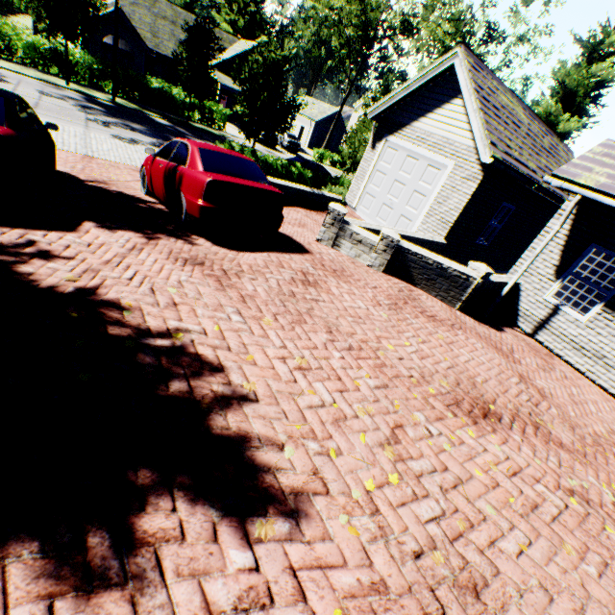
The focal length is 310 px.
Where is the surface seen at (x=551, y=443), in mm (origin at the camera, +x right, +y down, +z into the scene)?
(3506, 1957, 4426)

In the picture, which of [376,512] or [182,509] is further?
[376,512]

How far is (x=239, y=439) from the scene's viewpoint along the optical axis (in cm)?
263

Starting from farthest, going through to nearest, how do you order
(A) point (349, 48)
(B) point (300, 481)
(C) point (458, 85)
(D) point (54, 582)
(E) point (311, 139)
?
1. (E) point (311, 139)
2. (A) point (349, 48)
3. (C) point (458, 85)
4. (B) point (300, 481)
5. (D) point (54, 582)

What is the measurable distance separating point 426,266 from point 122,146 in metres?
13.8

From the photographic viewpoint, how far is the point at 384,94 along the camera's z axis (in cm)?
1869

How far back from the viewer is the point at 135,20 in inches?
1123

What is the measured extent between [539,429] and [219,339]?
484 cm

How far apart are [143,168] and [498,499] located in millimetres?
9564

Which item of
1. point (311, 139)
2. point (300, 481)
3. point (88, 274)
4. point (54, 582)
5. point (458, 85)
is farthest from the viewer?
point (311, 139)

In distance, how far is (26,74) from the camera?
17.4m

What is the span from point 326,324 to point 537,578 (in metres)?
3.31

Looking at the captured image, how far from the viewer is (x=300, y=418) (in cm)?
304

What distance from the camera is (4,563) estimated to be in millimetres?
1607

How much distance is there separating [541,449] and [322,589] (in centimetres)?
379

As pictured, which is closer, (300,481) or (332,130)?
(300,481)

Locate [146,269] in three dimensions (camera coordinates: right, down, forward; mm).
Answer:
(-2216, -523, 4234)

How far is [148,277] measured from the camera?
13.3 feet

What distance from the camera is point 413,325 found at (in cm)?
559

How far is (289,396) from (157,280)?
7.73 feet

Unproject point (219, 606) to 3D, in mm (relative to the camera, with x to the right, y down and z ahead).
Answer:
(-504, 1715, 1762)

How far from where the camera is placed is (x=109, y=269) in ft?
13.1

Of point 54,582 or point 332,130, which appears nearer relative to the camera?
point 54,582
